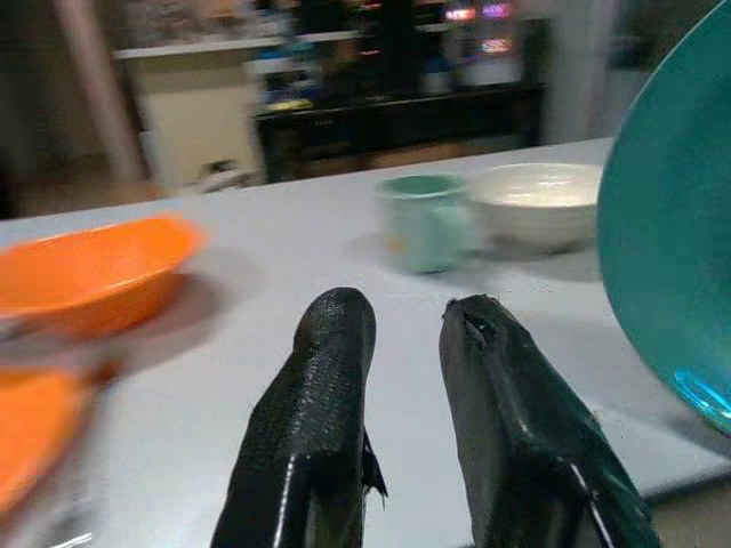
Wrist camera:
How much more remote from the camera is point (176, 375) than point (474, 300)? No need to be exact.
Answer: About 27 cm.
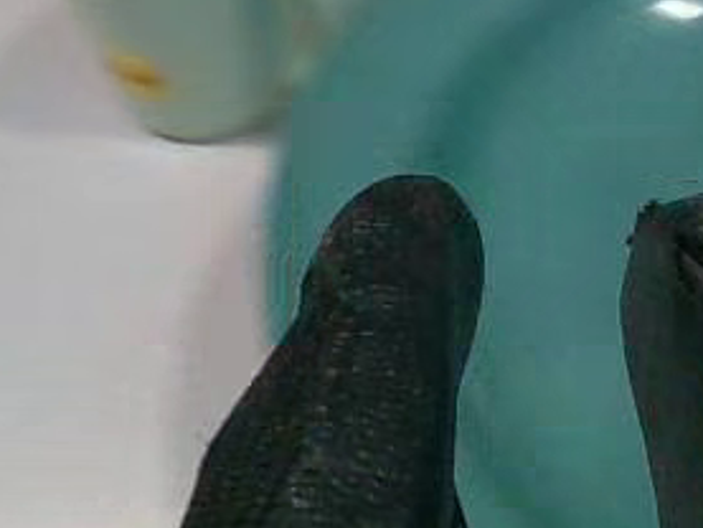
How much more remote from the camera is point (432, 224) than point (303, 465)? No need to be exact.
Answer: About 2 cm.
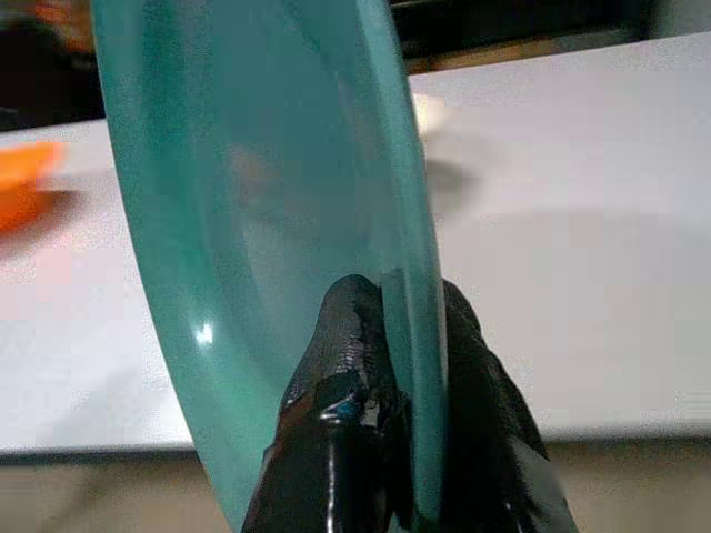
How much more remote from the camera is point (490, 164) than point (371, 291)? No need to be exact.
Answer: About 35 cm.
